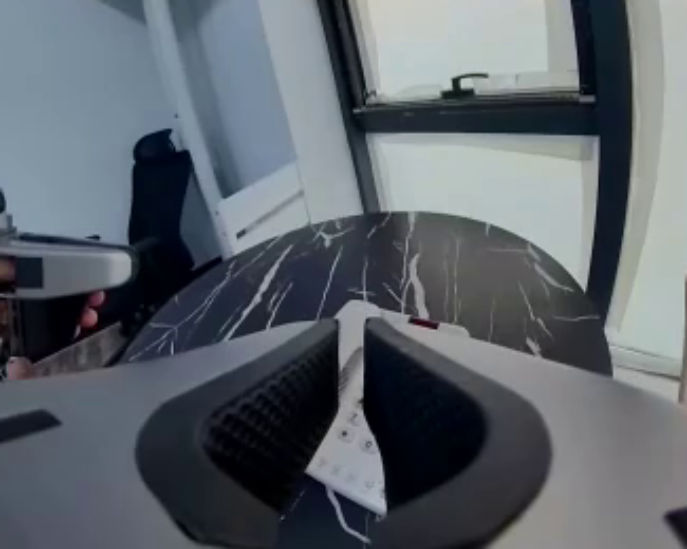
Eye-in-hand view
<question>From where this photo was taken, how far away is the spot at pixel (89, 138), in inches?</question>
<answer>The depth is 53.4 inches.</answer>
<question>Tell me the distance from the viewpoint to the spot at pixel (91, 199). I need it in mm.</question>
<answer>The spot at pixel (91, 199) sits about 1493 millimeters away.</answer>
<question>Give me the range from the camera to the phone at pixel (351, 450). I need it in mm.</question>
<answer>320 millimeters or so.</answer>
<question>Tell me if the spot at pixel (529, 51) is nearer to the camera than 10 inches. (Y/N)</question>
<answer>N.</answer>
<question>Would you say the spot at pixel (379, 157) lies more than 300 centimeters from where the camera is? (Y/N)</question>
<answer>N.</answer>
